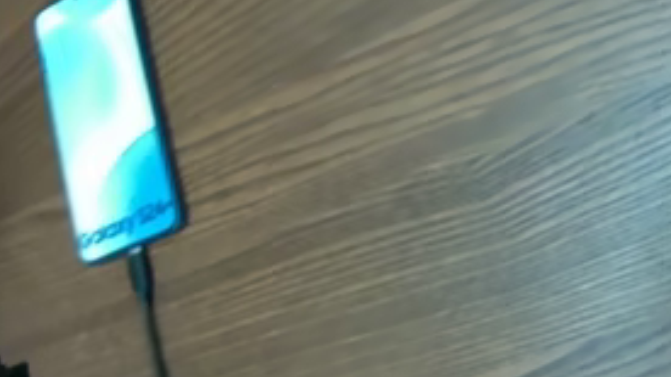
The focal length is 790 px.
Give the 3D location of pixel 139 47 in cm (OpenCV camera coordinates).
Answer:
(-10.8, -7.9, 44.9)

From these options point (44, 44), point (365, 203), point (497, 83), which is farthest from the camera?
point (44, 44)

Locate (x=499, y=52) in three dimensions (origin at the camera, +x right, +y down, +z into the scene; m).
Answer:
(0.075, -0.062, 0.351)

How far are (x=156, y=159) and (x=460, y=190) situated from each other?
173 mm

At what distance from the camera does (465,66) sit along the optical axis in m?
0.360

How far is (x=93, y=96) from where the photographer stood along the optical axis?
0.464 meters

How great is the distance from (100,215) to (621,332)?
0.287m

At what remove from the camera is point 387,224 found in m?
0.379

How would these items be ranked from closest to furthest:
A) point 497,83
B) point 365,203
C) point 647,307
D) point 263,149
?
1. point 647,307
2. point 497,83
3. point 365,203
4. point 263,149

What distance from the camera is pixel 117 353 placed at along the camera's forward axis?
462 millimetres

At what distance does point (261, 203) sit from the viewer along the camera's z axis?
41.6 centimetres

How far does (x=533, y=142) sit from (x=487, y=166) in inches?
0.95

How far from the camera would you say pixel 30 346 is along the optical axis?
498mm

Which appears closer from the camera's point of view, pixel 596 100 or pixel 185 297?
pixel 596 100

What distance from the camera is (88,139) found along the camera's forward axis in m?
0.465

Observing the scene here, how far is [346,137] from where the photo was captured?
391 millimetres

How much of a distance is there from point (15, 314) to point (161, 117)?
160mm

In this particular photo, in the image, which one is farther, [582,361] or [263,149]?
[263,149]

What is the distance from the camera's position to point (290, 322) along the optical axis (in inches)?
15.96

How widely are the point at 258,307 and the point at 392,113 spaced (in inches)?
4.81

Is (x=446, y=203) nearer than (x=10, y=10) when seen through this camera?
Yes

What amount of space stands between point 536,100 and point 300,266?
144 mm

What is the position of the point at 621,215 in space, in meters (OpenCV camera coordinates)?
(0.120, 0.011, 0.323)
